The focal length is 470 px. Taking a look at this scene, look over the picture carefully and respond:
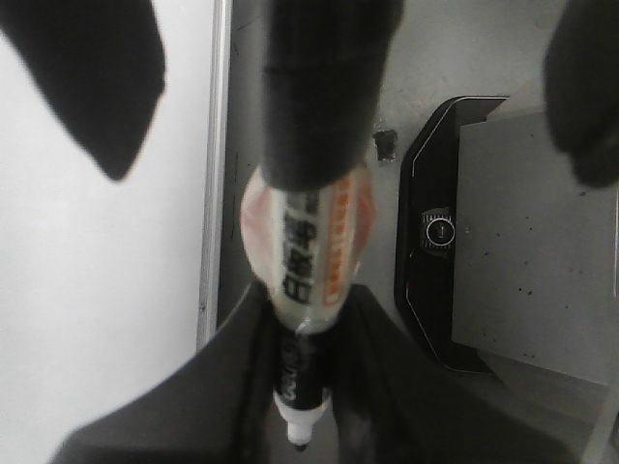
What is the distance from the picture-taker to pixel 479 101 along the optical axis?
93.3 cm

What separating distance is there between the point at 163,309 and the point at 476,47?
94.8 cm

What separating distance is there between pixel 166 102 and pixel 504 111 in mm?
683

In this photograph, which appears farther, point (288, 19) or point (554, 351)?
point (554, 351)

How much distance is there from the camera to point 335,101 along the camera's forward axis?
0.230ft

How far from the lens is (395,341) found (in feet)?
0.30

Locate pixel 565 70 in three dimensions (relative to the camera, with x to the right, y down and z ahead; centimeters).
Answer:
(3.9, -2.1, 7.2)

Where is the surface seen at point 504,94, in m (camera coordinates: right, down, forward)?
(0.425, -0.255, 1.045)

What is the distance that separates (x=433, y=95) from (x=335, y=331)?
1026 millimetres

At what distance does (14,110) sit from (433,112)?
880 millimetres

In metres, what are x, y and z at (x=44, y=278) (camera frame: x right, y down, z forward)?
(-0.162, 0.042, 0.293)

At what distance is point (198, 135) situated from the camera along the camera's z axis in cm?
38.3

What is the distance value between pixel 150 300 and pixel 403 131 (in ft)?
2.66

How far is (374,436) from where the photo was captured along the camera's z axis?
0.07 meters

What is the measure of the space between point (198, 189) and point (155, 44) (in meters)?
0.32

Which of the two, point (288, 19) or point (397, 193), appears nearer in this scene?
point (288, 19)

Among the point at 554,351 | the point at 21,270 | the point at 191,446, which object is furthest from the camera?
the point at 554,351

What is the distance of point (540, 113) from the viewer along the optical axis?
1.964 ft

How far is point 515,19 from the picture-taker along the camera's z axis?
104.9 centimetres

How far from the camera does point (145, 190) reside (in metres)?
0.35

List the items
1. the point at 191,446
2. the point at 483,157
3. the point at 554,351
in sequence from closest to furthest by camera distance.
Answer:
the point at 191,446 < the point at 554,351 < the point at 483,157

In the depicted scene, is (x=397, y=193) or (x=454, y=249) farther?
(x=397, y=193)

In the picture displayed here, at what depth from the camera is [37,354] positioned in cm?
29.0
